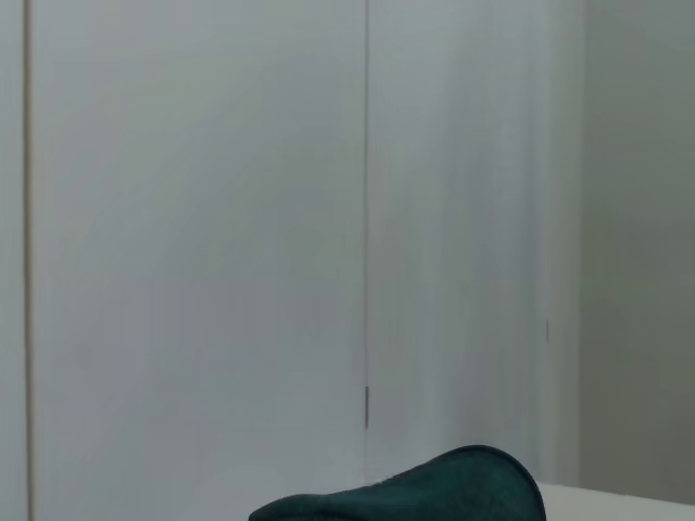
With the spot at pixel (203, 304) set to zero depth, the spot at pixel (553, 359) sits at 95 cm.
Looking through the camera, the spot at pixel (279, 55) is about 54 cm away.
Seen from the camera, the spot at pixel (596, 442) lies at a depth of 174 cm.
The depth of the spot at pixel (598, 446) is 174 cm.
Of the two, the spot at pixel (190, 272) and the spot at pixel (502, 98), the farther is the spot at pixel (502, 98).
The spot at pixel (190, 272) and the spot at pixel (279, 55) sit about 20 cm from each other.
